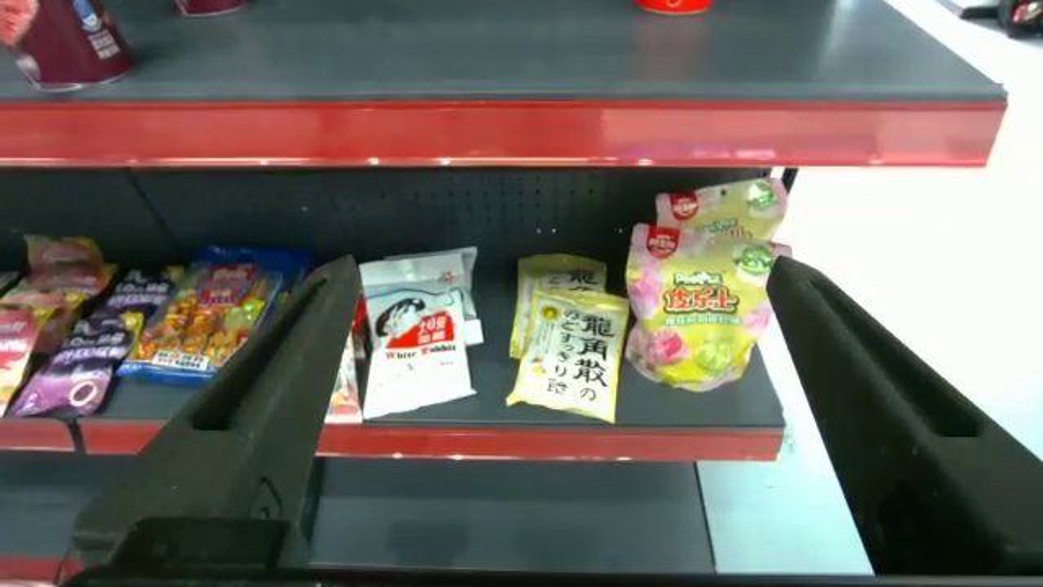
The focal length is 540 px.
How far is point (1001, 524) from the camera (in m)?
0.066
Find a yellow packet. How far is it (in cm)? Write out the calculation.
Pixel: (567, 349)
Edge pixels: (527, 343), (620, 359)
Size in the image = sqrt((620 - 527)^2 + (359 - 343)^2) = 94 px
Actual size ≈ 12.1 cm
Depth = focal length * actual size / size in the image = 540 * 12.1 / 94 = 69.5 cm
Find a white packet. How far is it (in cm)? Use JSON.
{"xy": [416, 335], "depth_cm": 69.8}
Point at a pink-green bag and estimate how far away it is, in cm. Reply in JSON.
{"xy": [704, 294], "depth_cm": 60.6}
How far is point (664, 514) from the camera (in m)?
0.976
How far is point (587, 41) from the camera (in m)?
0.411
